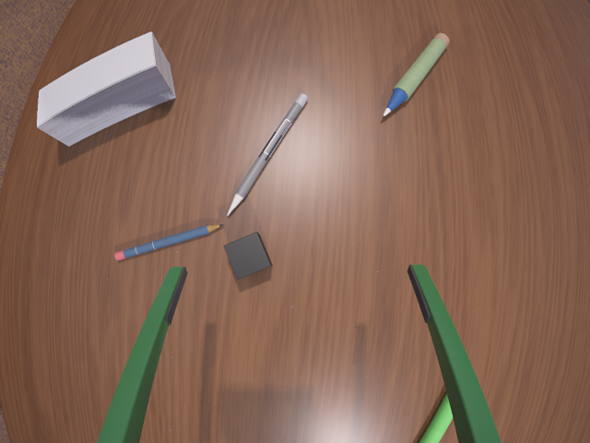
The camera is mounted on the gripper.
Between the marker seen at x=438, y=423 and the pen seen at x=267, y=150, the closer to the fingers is the pen.
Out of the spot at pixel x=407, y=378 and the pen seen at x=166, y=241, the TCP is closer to the pen seen at x=166, y=241.
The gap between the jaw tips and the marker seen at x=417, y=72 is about 0.22 m.
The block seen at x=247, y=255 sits 0.08 m from the gripper's fingertips.
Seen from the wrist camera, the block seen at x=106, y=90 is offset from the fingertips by 0.15 m to the left.
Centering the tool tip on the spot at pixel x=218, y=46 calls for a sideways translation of 0.08 m to the left.
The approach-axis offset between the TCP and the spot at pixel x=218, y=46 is 0.21 m.
